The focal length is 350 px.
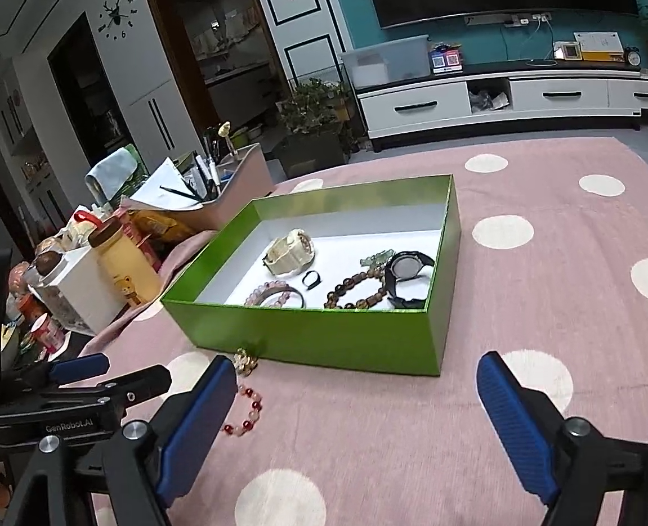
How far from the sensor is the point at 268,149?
3.010 meters

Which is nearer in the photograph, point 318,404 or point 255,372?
point 318,404

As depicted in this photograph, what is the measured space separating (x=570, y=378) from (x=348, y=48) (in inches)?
86.23

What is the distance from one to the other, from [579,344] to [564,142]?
1.451 feet

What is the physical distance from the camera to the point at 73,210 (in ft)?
10.027

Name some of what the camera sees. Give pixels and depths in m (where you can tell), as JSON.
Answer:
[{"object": "box", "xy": [341, 335], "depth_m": 0.250}, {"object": "bracelet", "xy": [245, 414]}]

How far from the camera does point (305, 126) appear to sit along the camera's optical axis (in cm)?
202.9

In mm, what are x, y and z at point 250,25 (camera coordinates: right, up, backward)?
(-954, 2816, -3372)

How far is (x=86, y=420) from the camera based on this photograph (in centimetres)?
12.5

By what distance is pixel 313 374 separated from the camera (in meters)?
0.291

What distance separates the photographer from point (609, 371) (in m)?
0.182

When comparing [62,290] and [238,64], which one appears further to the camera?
[238,64]

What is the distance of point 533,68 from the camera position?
1.356m

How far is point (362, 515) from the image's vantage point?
7.05 inches

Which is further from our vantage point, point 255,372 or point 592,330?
point 255,372

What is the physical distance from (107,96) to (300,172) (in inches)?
134.43

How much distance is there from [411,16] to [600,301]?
6.608 ft

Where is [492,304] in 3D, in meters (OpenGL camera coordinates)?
(0.150, -0.037, -0.282)
